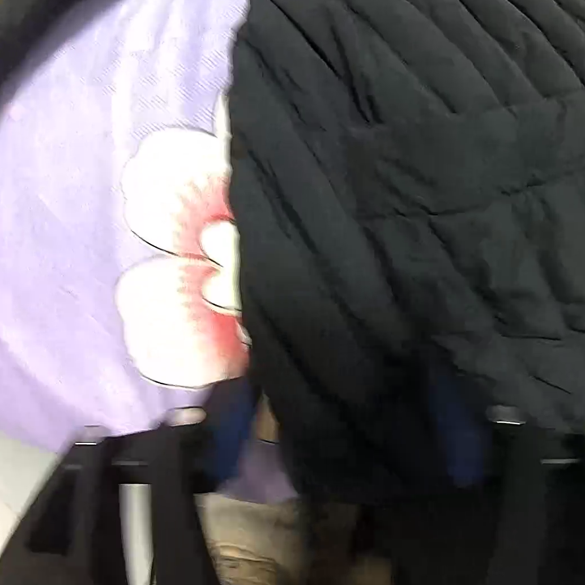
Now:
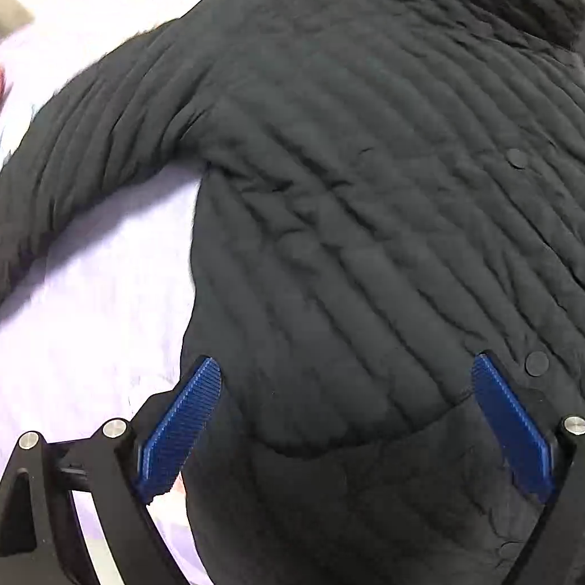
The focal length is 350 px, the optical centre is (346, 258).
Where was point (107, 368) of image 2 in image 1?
[94, 148]
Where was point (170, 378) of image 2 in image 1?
[188, 126]
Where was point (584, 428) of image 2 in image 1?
on the gripper
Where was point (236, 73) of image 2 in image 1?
out of view
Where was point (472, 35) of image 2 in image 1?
out of view
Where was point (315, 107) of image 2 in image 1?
out of view
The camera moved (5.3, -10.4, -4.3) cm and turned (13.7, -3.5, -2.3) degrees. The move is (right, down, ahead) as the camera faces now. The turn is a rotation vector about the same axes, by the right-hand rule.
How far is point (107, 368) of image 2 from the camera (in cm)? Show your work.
In image 1: (94, 148)
Lens distortion: too large to triangulate
Estimated depth ≈ 19.7 cm
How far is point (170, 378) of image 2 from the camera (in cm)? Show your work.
In image 1: (188, 126)
Lens distortion: too large to triangulate
Estimated depth ≈ 19.5 cm
